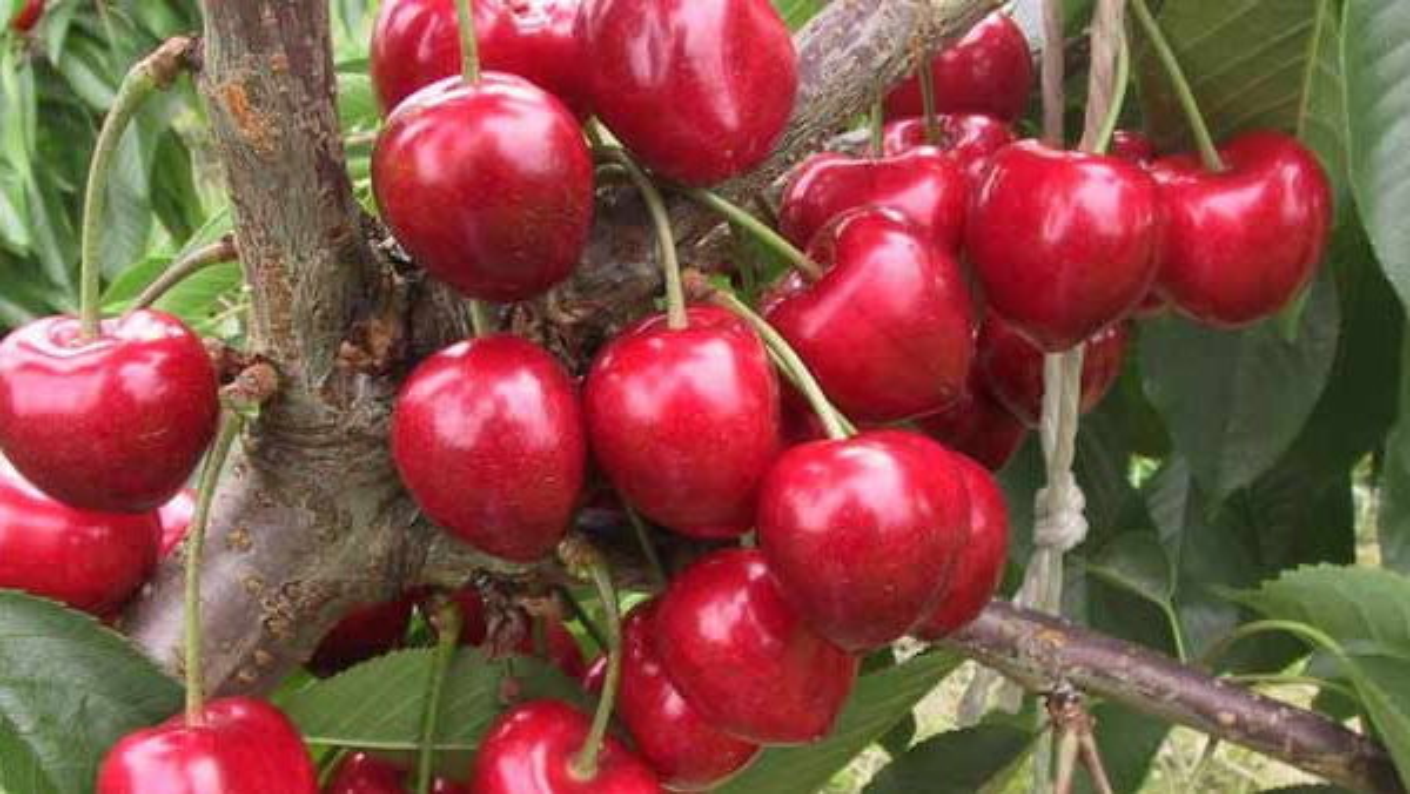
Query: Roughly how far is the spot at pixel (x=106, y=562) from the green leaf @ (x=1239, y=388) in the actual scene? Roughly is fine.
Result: roughly 8 inches
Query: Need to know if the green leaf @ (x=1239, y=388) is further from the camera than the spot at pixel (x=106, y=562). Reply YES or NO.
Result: YES
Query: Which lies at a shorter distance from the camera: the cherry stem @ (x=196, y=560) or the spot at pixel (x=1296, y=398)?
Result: That's the cherry stem @ (x=196, y=560).
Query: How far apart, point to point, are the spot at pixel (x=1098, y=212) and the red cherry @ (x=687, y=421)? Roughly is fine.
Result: 3 inches
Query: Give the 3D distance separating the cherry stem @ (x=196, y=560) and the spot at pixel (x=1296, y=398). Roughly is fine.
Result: roughly 8 inches
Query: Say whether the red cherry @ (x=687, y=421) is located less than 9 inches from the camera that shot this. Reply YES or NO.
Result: NO
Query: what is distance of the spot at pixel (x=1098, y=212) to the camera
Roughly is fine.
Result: Roughly 12 inches from the viewpoint.
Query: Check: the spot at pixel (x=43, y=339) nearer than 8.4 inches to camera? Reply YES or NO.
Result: NO
